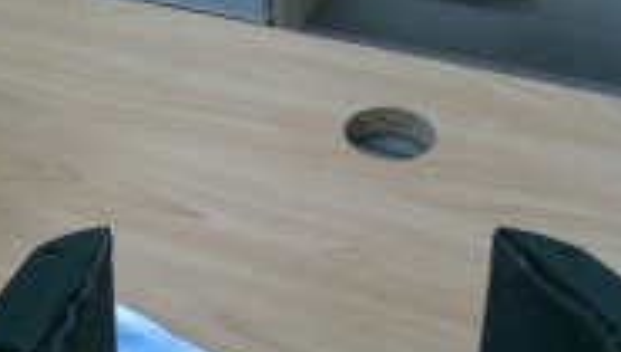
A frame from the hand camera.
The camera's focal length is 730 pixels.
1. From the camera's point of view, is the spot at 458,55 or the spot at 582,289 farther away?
spot at 458,55
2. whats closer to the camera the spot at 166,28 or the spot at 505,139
spot at 505,139
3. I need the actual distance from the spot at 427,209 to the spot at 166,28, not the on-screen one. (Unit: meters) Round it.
0.24
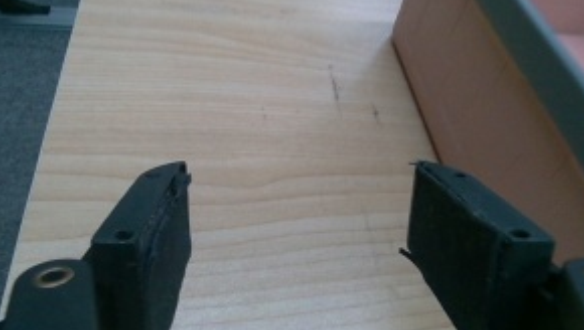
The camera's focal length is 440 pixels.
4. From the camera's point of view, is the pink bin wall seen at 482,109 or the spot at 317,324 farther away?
pink bin wall seen at 482,109
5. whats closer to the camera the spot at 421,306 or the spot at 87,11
spot at 421,306
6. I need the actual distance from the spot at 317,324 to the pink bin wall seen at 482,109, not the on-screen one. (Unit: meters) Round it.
0.11
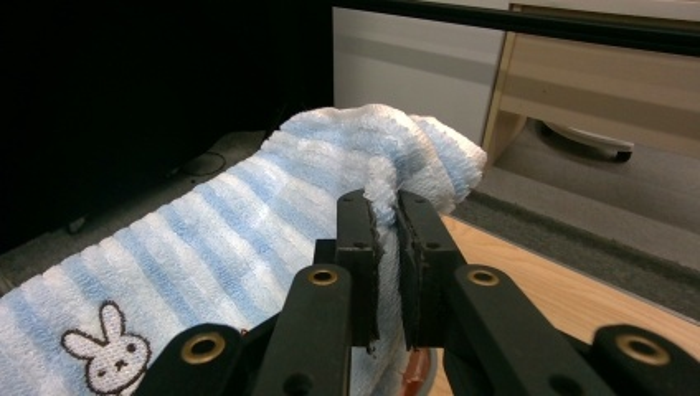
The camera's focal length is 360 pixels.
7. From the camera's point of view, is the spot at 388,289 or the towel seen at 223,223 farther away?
towel seen at 223,223
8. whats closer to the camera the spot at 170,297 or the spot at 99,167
spot at 170,297
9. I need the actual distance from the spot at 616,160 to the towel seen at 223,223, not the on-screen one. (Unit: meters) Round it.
1.86
